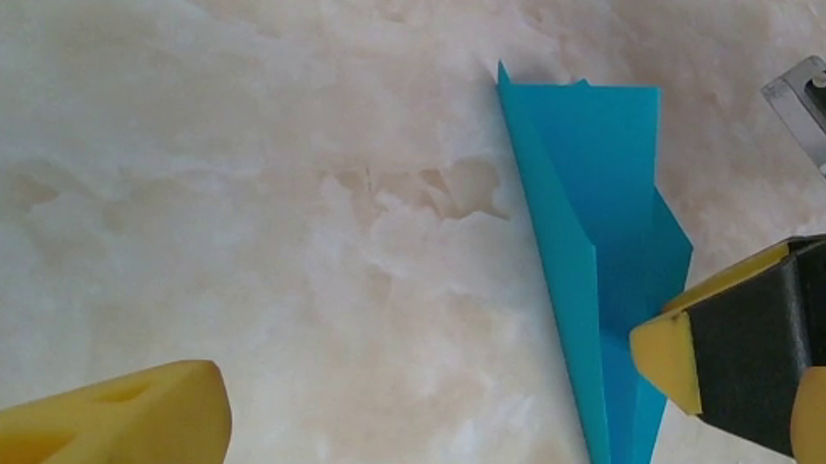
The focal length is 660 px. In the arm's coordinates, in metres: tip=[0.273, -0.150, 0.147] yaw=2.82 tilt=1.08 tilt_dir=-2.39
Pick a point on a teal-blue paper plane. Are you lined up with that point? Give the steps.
Teal-blue paper plane: pixel (614, 251)
Where the gripper would land, going straight down: (195, 425)
Error right in the image ~ 0.144 m
Error up in the image ~ 0.072 m
Image right, in the arm's axes = (cos(yaw), sin(yaw)) = (cos(2.82), sin(2.82)) = (-0.949, 0.316)
Image up, in the arm's axes = (-sin(yaw), cos(yaw)) = (-0.316, -0.949)
Move = error right * image right + error up * image up = 0.144 * (-0.949, 0.316) + 0.072 * (-0.316, -0.949) = (-0.159, -0.023) m
Target = tip + move = (0.273, -0.150) + (-0.159, -0.023) = (0.114, -0.173) m
Length of the move = sqrt((-0.159)**2 + (-0.023)**2) = 0.161 m
Lined up (within 0.02 m)? 0.161 >= 0.02, so no
